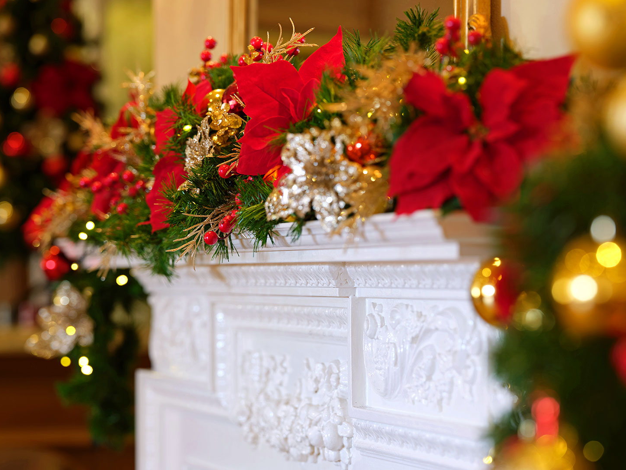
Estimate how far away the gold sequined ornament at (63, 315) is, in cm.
314.8
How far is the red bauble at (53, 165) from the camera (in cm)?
617.1
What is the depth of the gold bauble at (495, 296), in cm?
208.4
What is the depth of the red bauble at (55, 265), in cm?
316.6
